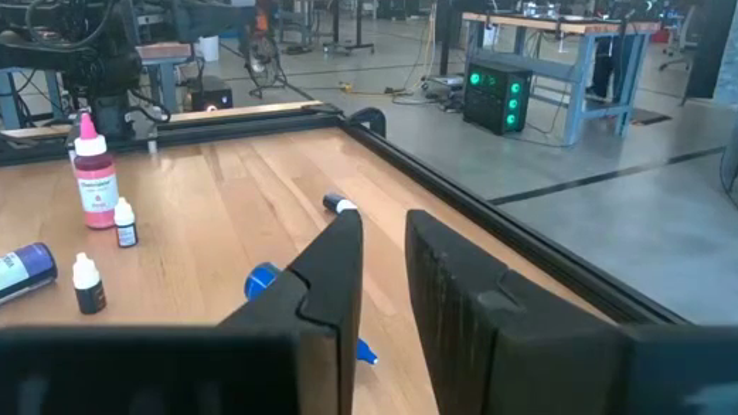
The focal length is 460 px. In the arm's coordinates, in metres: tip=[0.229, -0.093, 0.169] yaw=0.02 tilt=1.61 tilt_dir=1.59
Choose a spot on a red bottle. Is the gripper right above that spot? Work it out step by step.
Red bottle: pixel (95, 169)
Spot straight below the gripper: below the image
Gap right in the image ≈ -0.259 m
Gap up in the image ≈ 0.334 m
Image right, in the arm's axes = (cos(yaw), sin(yaw)) = (cos(0.02), sin(0.02)) = (1.000, 0.020)
Image up, in the arm's axes = (-sin(yaw), cos(yaw)) = (-0.020, 1.000)
Move = gap right × image right + gap up × image up = -0.259 × (1.000, 0.020) + 0.334 × (-0.020, 1.000) = (-0.266, 0.329) m
Goal = tip + move = (0.229, -0.093) + (-0.266, 0.329) = (-0.037, 0.236) m
Distance to move = √((-0.266)² + 0.329²) = 0.423 m
Lined up (within 0.02 m)? 0.423 ≥ 0.02, so no
